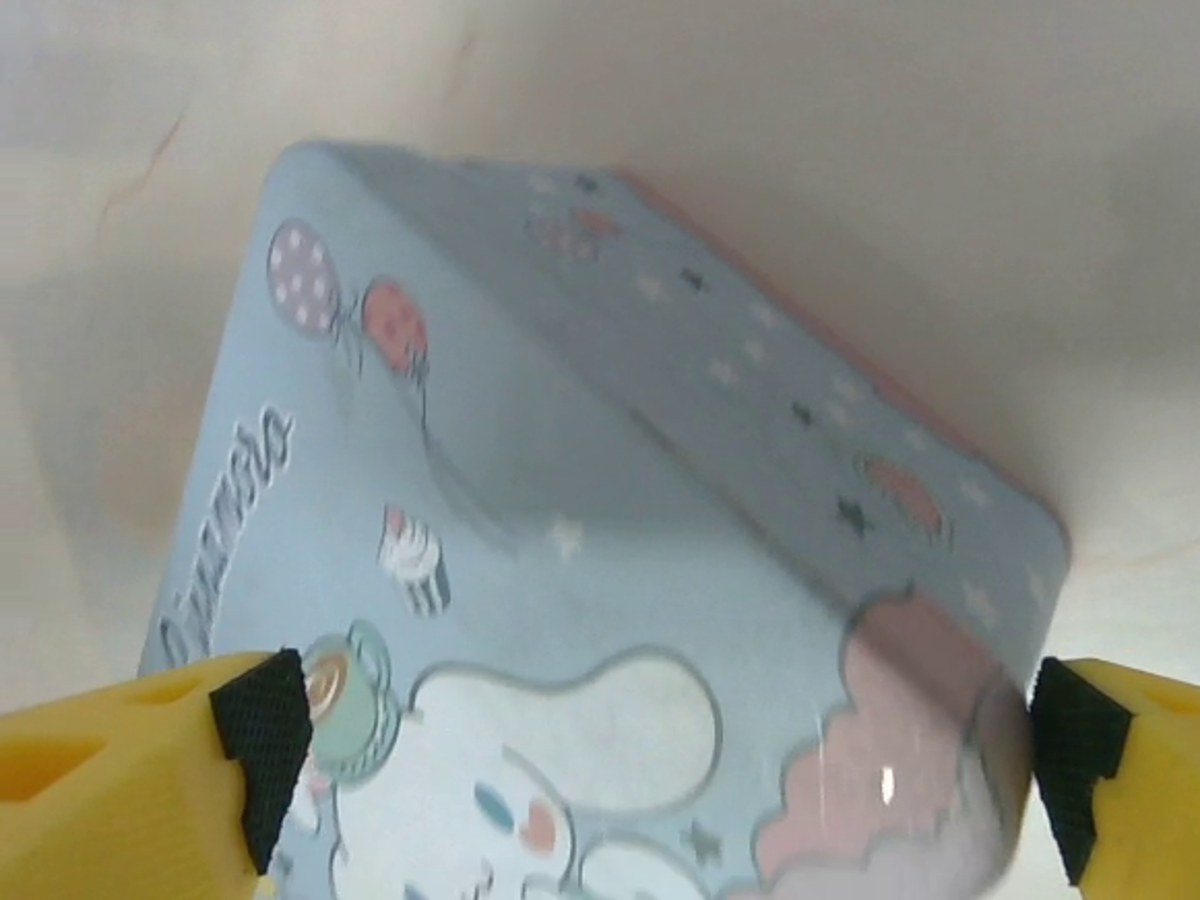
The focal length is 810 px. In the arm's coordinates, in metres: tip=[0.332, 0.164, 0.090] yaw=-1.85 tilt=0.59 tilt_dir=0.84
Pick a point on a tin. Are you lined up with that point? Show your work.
Tin: pixel (577, 589)
Where the gripper would land: (668, 694)
Gap right in the picture ~ -0.013 m
Gap up in the picture ~ 0.010 m
Picture right, in the arm's axes = (cos(yaw), sin(yaw)) = (cos(-1.85), sin(-1.85)) = (-0.276, -0.961)
Picture up, in the arm's axes = (-sin(yaw), cos(yaw)) = (0.961, -0.276)
Move = gap right * picture right + gap up * picture up = -0.013 * (-0.276, -0.961) + 0.010 * (0.961, -0.276) = (0.013, 0.010) m
Target = tip + move = (0.332, 0.164) + (0.013, 0.010) = (0.345, 0.174) m
Distance to move = sqrt(0.013**2 + 0.010**2) = 0.016 m
Lined up (within 0.02 m)? 0.016 < 0.02, so yes
